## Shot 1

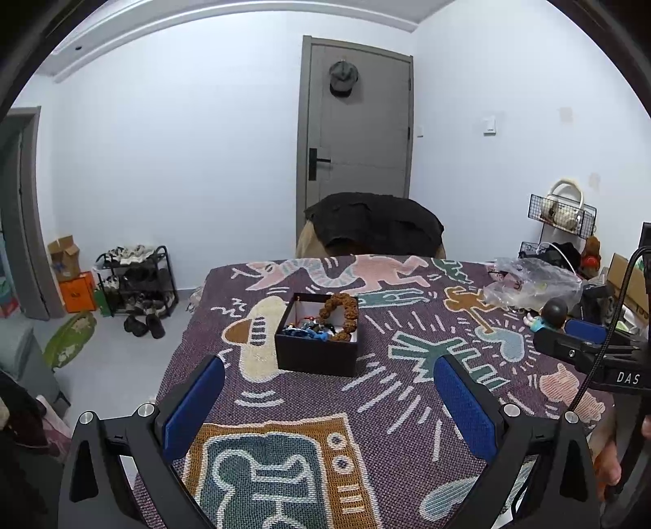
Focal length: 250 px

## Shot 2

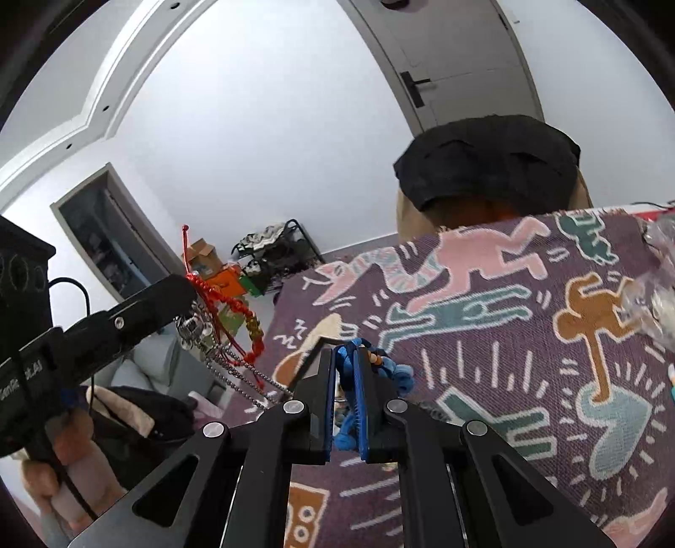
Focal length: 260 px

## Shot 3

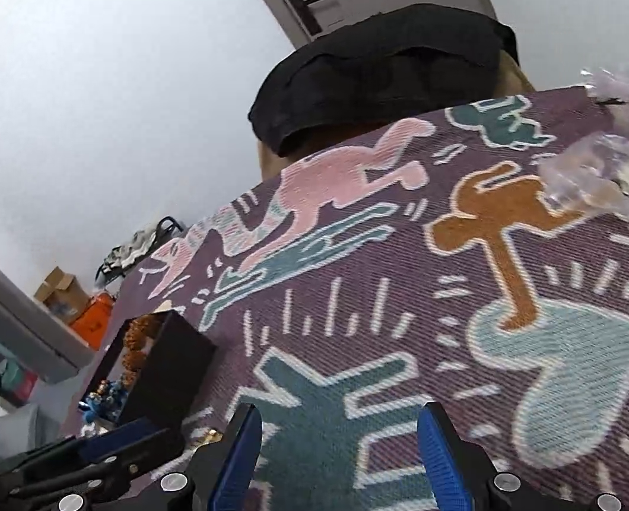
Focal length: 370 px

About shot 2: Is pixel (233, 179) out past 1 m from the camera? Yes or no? Yes
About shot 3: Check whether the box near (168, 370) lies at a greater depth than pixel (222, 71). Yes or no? No
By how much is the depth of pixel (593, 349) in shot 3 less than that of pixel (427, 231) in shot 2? 0.46 m
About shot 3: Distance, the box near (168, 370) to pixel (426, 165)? About 0.33 m
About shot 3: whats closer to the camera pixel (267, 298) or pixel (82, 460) Pixel (82, 460)
